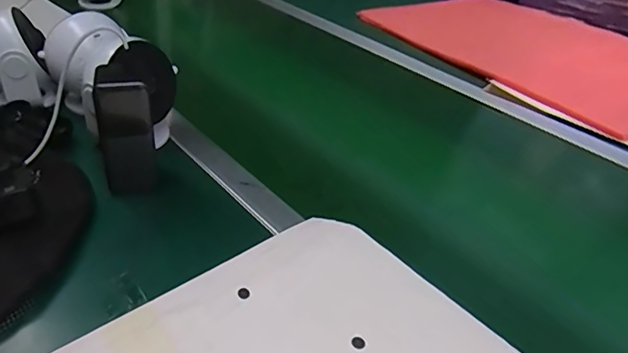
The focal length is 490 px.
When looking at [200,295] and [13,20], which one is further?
[13,20]

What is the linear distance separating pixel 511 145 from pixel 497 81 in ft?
1.354

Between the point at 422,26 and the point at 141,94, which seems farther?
the point at 422,26

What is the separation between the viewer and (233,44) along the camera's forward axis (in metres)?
1.810

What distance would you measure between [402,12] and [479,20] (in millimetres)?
171

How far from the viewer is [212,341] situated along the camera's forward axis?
0.376 metres

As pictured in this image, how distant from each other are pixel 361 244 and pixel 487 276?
849mm

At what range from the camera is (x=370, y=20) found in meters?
1.010

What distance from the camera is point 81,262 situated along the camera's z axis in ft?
1.363

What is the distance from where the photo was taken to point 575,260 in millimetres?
1148

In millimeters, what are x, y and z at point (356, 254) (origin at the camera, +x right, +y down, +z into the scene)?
(36, 73, 468)

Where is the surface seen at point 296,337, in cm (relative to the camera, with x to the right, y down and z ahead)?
(-1.6, 13.0, 39.2)

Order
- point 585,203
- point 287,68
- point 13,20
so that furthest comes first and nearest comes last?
point 287,68 → point 585,203 → point 13,20

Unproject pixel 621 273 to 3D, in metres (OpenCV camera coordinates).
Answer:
(0.600, 0.198, 1.104)

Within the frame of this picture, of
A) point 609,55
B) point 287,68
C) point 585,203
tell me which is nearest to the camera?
point 609,55

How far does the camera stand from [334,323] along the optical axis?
1.335 feet

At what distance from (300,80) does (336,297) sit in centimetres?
154.7

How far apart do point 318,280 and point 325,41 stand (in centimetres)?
149.9

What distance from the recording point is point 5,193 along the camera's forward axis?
1.371 feet

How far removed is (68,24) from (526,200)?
1018 millimetres

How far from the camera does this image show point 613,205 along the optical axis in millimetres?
1104

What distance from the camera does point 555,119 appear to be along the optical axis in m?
0.797

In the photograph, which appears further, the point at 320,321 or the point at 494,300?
the point at 494,300
